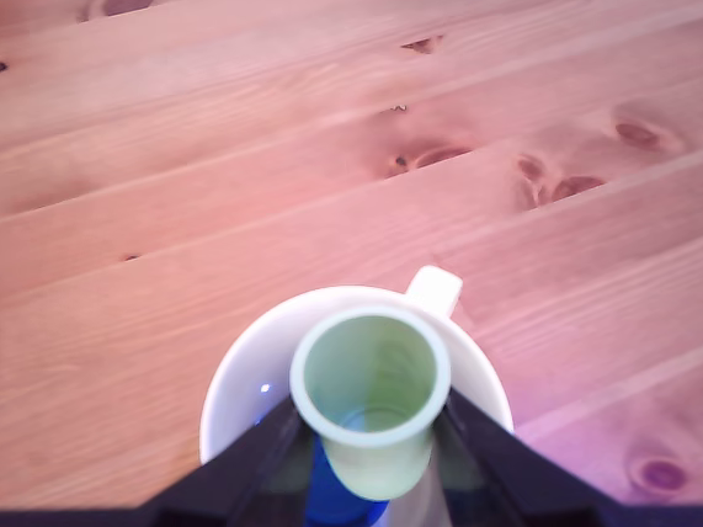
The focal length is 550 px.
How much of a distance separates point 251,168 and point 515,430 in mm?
183

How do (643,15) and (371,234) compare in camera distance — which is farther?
(643,15)

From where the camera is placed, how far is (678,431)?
22.7 cm

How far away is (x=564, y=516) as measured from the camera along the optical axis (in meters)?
0.061

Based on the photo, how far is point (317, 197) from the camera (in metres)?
0.287

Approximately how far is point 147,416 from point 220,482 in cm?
15.8

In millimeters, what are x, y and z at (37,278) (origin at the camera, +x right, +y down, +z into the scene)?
(-145, 7, 258)

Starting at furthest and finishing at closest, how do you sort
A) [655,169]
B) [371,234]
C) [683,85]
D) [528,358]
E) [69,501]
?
[683,85] → [655,169] → [371,234] → [528,358] → [69,501]

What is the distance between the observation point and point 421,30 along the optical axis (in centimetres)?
35.9

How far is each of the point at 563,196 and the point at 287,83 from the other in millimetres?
169

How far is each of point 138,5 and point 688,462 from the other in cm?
39.5

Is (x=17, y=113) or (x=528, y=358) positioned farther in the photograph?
(x=17, y=113)

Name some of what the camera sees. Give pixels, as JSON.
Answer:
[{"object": "pale green capsule", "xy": [369, 389]}, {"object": "dark blue capsule", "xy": [342, 509]}]

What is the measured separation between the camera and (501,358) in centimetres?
24.2

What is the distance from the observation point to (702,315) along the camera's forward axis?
25.5cm

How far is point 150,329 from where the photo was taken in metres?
0.246

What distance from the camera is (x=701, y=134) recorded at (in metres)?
0.316

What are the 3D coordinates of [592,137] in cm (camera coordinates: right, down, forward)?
(13.4, -7.0, 31.3)
